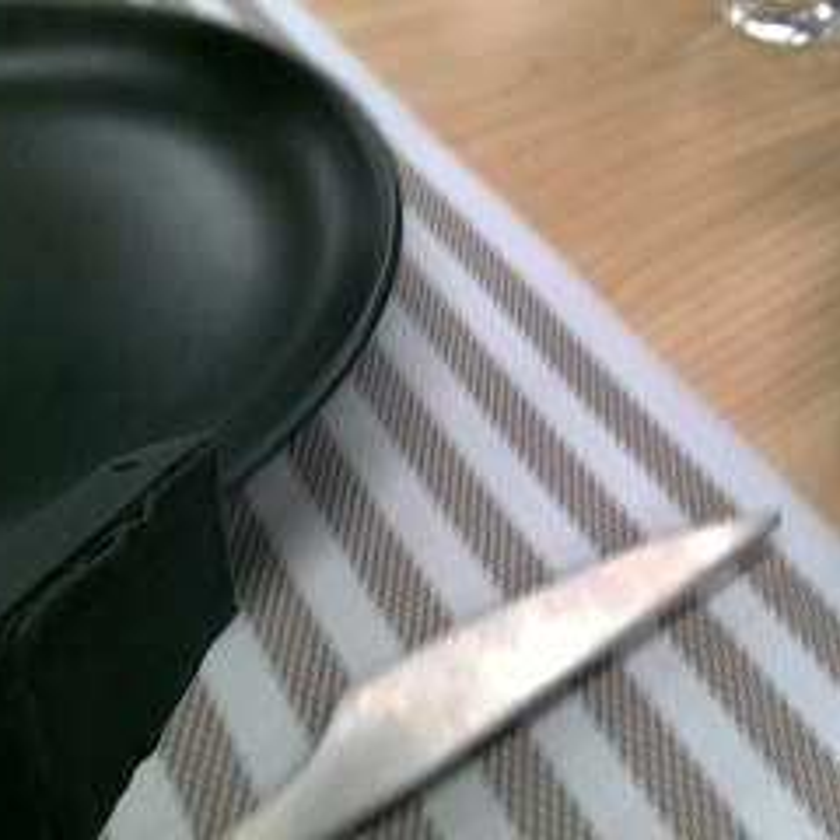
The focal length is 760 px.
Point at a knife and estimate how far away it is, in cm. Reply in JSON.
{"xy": [519, 673], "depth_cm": 14.1}
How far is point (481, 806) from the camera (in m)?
0.132
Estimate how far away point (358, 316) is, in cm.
16.4
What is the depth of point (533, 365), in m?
0.195
